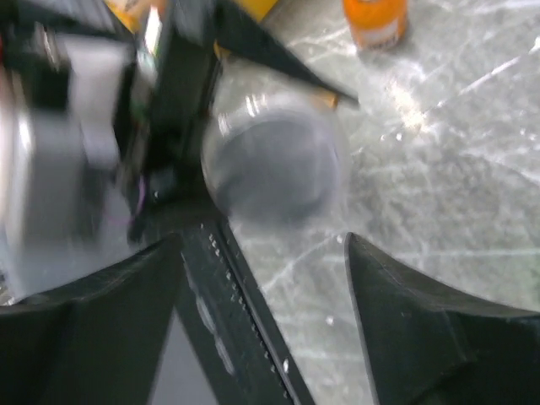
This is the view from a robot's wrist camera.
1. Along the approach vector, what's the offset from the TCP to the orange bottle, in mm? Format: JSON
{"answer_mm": 265}
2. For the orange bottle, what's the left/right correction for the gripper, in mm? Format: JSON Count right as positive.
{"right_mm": 103}
